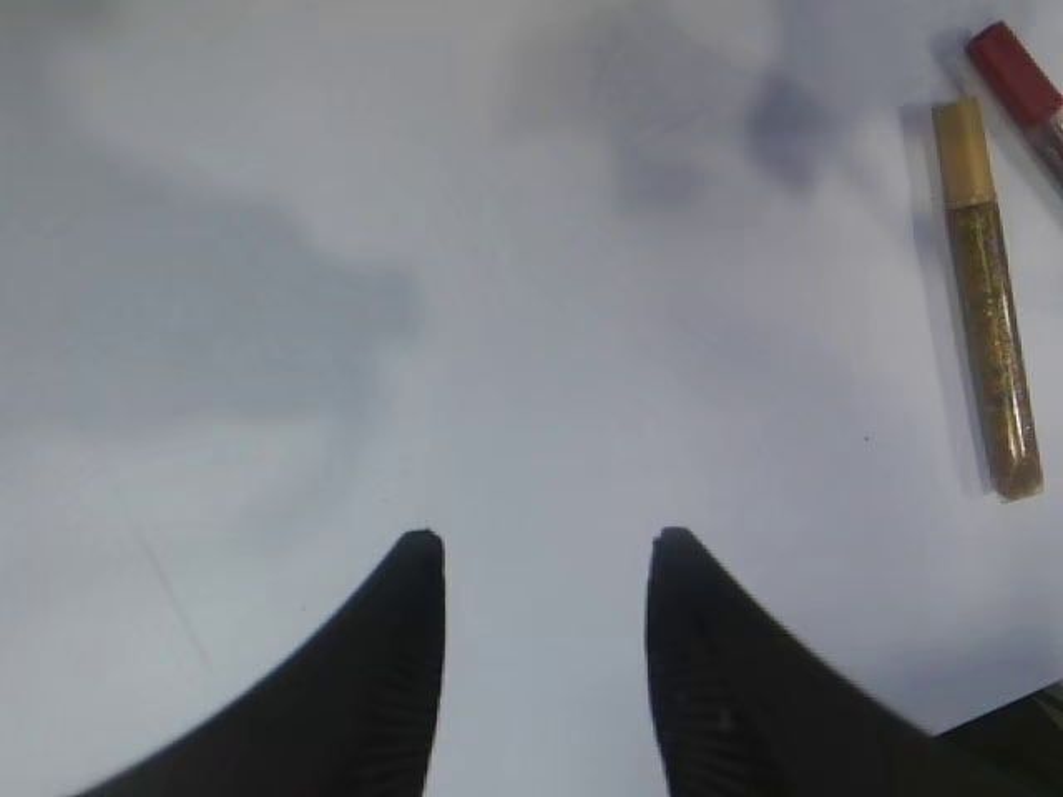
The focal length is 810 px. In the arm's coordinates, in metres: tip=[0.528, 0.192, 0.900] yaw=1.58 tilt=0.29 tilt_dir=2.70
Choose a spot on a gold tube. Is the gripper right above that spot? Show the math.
Gold tube: pixel (984, 299)
Going straight down, the gripper lands at: (483, 430)
Gap right in the image ≈ 0.155 m
Gap up in the image ≈ 0.042 m
Image right, in the arm's axes = (cos(yaw), sin(yaw)) = (cos(1.58), sin(1.58)) = (-0.009, 1.000)
Image up, in the arm's axes = (-sin(yaw), cos(yaw)) = (-1.000, -0.009)
Move = gap right × image right + gap up × image up = 0.155 × (-0.009, 1.000) + 0.042 × (-1.000, -0.009) = (-0.043, 0.155) m
New position = tip + move = (0.528, 0.192) + (-0.043, 0.155) = (0.485, 0.347) m
Distance to move = √((-0.043)² + 0.155²) = 0.161 m
Lined up (within 0.02 m)? 0.161 ≥ 0.02, so no
